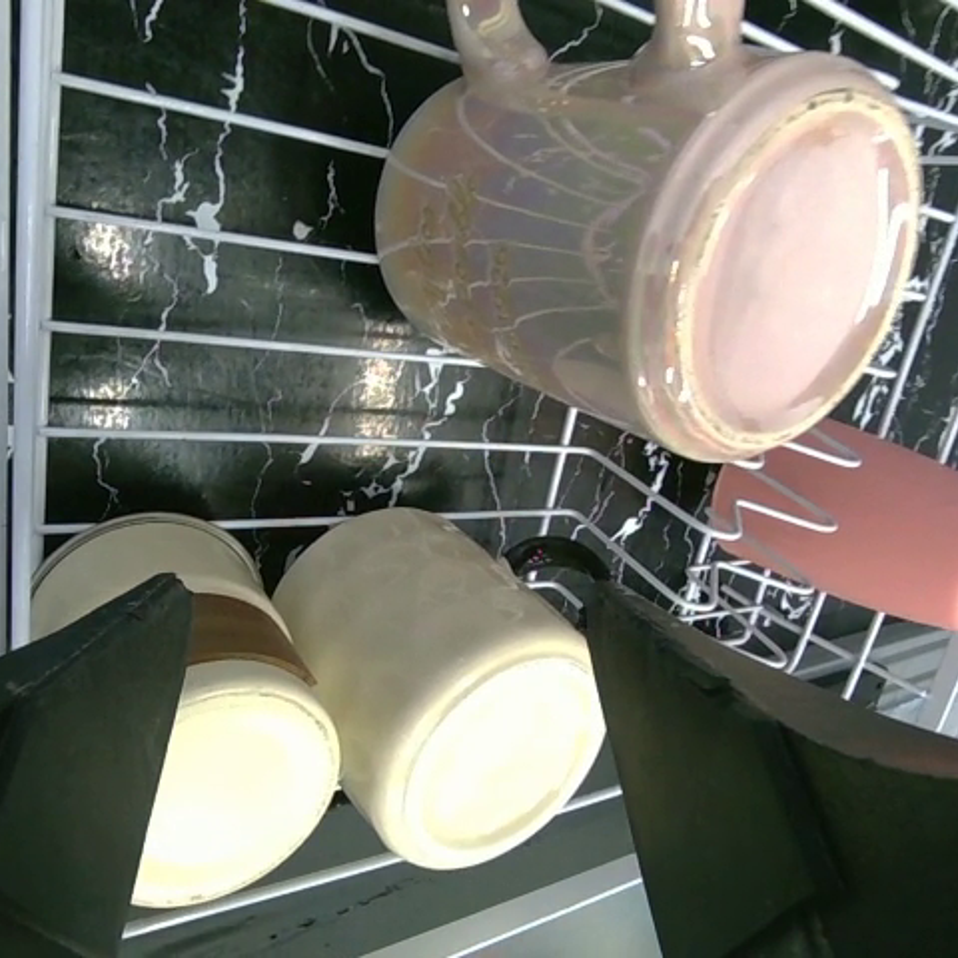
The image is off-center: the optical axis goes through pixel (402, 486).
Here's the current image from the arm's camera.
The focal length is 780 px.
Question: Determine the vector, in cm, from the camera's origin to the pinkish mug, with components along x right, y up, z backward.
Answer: 4.9, 4.6, -14.3

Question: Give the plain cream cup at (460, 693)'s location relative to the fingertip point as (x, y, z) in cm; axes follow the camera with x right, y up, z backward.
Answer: 1.7, -3.4, -5.1

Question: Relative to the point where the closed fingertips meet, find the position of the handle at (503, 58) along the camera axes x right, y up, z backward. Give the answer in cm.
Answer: 2.8, 13.0, -5.0

